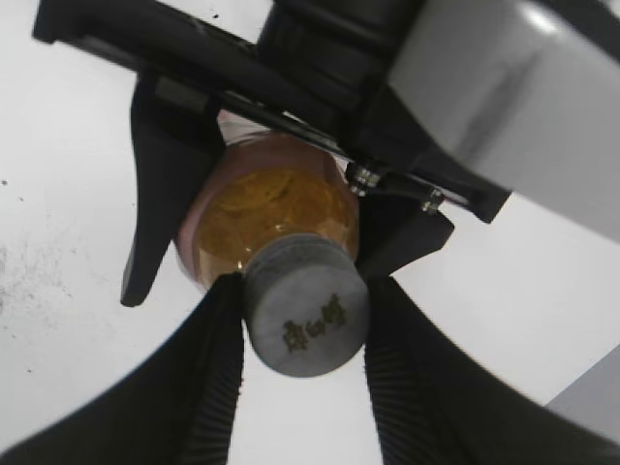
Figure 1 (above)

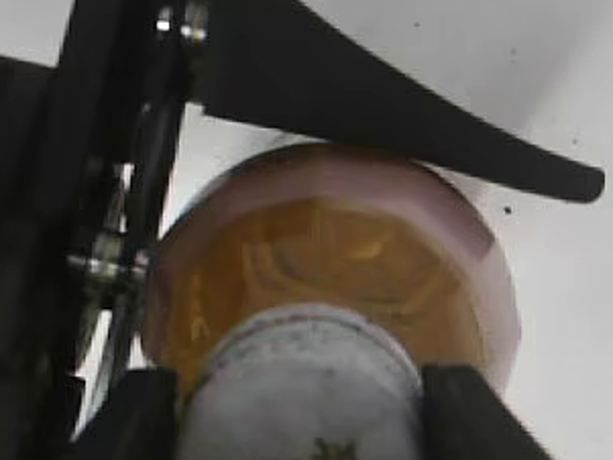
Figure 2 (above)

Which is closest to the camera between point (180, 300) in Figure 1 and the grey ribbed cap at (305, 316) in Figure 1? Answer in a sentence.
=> That's the grey ribbed cap at (305, 316) in Figure 1.
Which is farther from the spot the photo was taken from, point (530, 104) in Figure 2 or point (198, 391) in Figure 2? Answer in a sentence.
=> Point (530, 104) in Figure 2 is further.
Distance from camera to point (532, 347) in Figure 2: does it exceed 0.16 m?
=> yes
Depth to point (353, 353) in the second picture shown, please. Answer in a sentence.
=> It's 0.109 m away.
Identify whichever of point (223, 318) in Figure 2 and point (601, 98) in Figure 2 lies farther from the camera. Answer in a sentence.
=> My answer is point (601, 98) in Figure 2.
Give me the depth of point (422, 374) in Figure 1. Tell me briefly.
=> Around 0.077 m.
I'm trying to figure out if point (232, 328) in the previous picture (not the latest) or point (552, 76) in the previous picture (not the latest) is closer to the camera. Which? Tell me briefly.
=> Point (552, 76) in the previous picture (not the latest), it seems.
